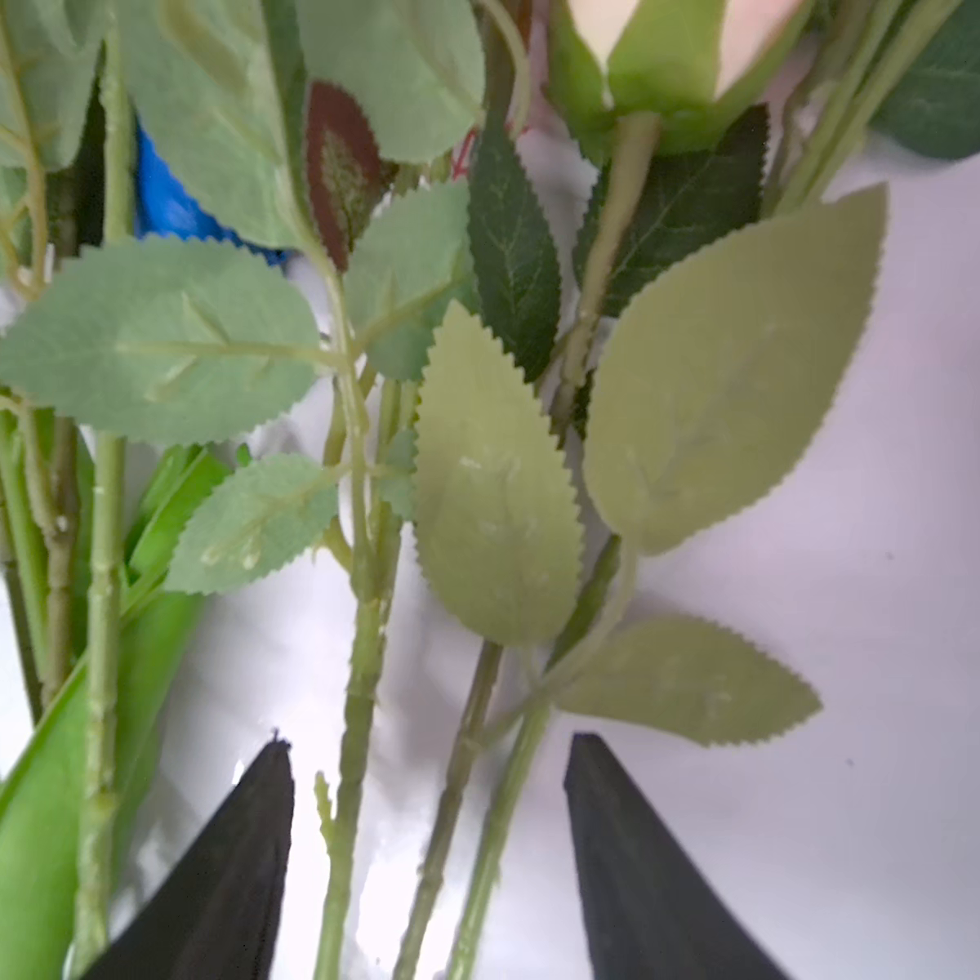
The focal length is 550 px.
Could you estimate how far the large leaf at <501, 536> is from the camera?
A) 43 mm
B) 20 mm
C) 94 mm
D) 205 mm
C
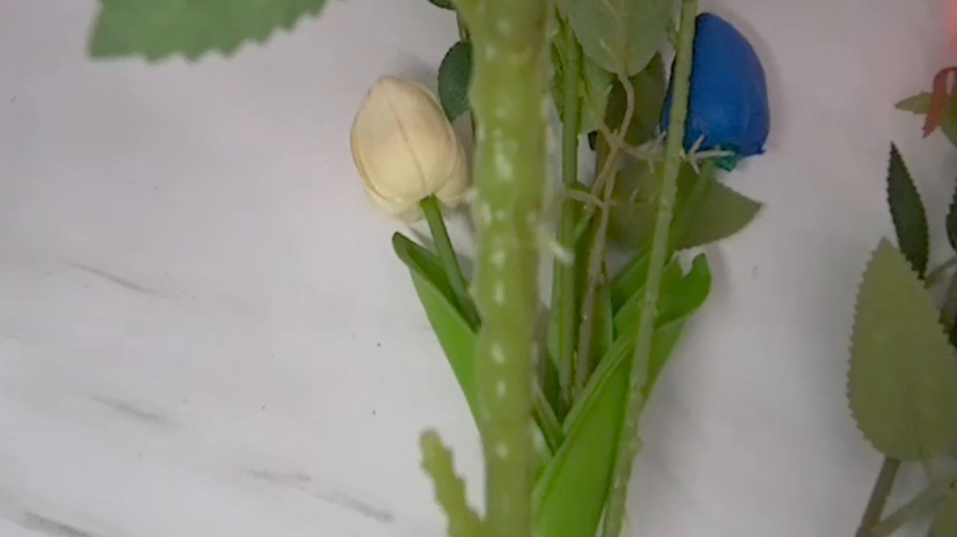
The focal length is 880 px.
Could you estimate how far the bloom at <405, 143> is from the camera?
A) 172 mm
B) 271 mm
B
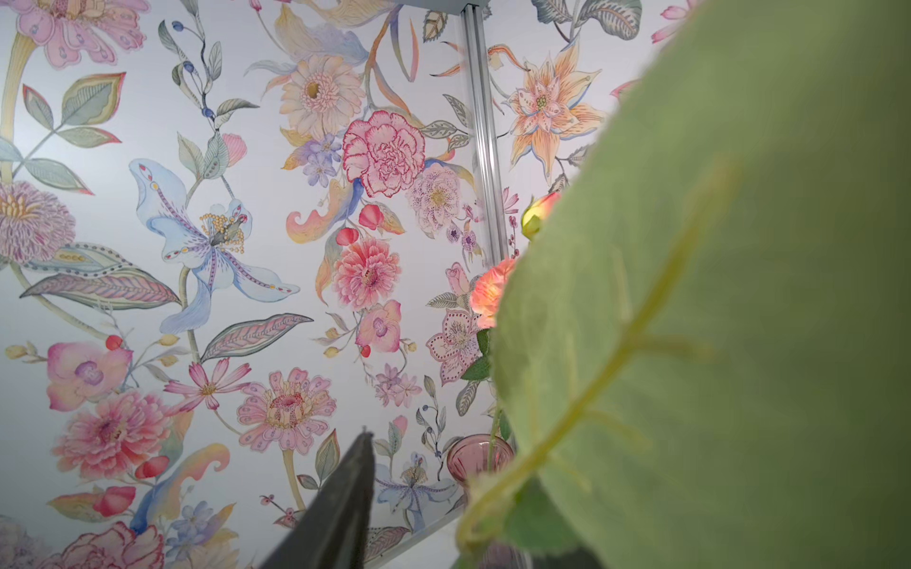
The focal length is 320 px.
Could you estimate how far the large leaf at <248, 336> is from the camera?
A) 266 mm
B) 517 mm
B
